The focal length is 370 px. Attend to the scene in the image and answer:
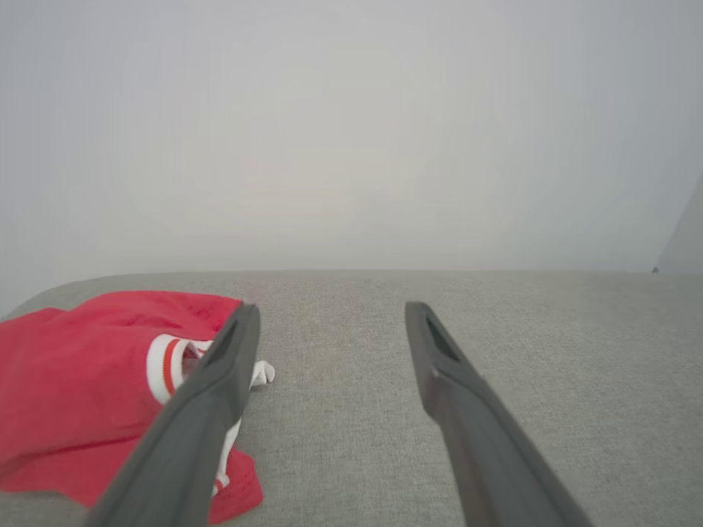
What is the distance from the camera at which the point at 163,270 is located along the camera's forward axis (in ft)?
1.826

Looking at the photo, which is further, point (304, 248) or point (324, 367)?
point (304, 248)

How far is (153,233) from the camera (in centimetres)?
52.6

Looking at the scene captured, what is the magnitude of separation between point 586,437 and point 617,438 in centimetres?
1.9

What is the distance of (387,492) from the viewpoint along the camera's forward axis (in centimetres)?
20.6

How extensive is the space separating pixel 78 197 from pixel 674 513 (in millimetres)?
659

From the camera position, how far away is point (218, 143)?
18.77 inches

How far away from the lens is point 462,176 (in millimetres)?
559

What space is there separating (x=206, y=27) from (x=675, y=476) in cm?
56.7

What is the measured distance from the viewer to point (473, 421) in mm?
72

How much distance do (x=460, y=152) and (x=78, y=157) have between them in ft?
1.713

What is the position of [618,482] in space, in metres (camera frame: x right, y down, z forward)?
(0.150, 0.123, 0.209)

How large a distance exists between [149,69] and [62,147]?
0.158 meters

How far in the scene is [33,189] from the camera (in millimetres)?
467

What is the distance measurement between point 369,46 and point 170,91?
25.1cm

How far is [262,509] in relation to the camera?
198mm

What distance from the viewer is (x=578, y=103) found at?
52.9 centimetres

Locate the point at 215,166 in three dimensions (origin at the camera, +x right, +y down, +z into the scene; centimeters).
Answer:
(-18.5, -13.3, 49.1)

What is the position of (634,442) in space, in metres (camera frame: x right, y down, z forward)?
(0.173, 0.110, 0.229)

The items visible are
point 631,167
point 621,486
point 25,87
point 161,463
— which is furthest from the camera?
point 631,167

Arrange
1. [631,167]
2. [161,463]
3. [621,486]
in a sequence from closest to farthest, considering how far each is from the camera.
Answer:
1. [161,463]
2. [621,486]
3. [631,167]

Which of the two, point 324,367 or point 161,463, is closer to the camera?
point 161,463

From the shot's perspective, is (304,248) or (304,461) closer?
(304,461)
